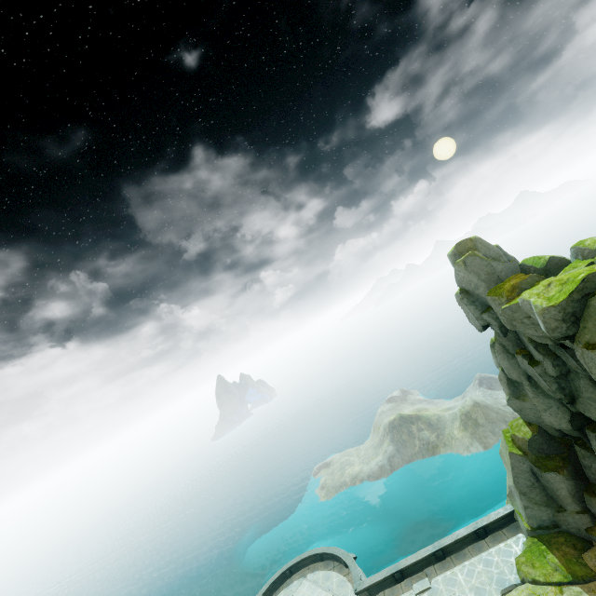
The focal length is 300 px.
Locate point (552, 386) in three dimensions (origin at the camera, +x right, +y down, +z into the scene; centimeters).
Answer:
(1497, 523, 1752)

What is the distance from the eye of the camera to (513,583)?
19391 millimetres

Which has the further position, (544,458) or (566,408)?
(544,458)

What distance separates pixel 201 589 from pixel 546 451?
252 feet

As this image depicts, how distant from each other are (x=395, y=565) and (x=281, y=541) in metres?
45.5

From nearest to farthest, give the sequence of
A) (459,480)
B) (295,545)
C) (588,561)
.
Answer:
(588,561) → (459,480) → (295,545)

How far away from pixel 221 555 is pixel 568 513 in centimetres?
8576

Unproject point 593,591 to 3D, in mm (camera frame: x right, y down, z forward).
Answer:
(16263, 16160, 16391)

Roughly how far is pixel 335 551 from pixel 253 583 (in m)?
43.6

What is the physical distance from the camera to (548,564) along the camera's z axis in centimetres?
1859

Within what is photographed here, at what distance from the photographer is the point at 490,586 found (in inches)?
786

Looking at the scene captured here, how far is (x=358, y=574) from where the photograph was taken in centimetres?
2534

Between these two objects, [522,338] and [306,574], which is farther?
[306,574]

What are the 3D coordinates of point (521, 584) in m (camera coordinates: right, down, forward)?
(14.35, 18.35, 19.09)

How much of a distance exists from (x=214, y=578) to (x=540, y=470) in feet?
244

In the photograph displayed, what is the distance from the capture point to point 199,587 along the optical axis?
6544cm

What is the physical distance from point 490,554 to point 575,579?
5700 mm

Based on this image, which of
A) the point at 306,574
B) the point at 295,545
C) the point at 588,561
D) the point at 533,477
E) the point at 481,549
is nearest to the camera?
the point at 588,561

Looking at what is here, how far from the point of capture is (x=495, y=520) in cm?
2319

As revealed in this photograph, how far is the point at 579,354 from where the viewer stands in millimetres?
12414

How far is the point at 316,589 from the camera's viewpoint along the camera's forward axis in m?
27.3

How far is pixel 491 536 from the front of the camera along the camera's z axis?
23047 mm

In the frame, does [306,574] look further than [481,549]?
Yes
